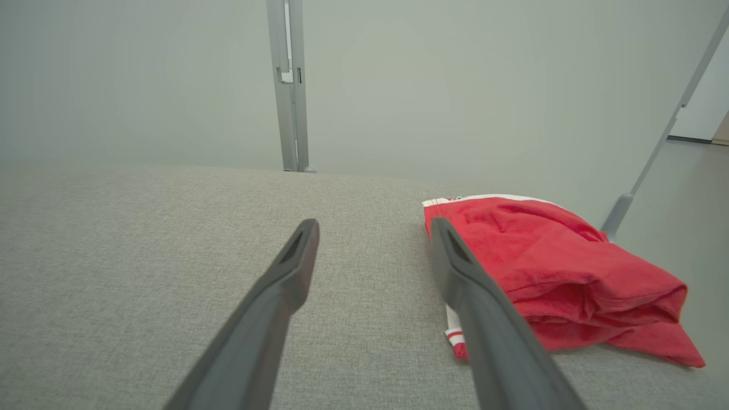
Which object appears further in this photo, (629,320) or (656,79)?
(656,79)

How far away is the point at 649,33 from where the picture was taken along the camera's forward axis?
0.54 metres

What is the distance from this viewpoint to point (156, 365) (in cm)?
17.7

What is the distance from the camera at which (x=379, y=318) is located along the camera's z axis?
229 mm

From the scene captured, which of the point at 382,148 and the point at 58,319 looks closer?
the point at 58,319

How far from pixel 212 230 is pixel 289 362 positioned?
18.1 cm

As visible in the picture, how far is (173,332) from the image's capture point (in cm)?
19.8

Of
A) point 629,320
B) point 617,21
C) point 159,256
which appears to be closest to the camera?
point 629,320

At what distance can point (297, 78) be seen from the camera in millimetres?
591

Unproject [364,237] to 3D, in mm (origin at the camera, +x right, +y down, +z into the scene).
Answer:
(2, 37, 312)

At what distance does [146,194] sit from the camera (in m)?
0.36

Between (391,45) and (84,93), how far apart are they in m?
0.70

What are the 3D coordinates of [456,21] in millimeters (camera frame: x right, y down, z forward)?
(189, -370, 554)

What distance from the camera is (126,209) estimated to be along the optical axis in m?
0.33

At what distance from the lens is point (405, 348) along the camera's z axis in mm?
210

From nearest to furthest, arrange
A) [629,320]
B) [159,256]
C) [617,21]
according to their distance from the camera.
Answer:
[629,320]
[159,256]
[617,21]

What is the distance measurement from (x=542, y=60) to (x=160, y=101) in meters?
0.84

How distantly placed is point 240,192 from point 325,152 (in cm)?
33.4

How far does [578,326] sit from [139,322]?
33.9 cm

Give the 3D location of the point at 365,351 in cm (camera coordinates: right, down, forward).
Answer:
(0.2, 10.8, 20.5)

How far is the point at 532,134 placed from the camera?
66.0 cm

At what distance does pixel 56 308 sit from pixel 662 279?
0.45 metres

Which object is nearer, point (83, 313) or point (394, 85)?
point (83, 313)
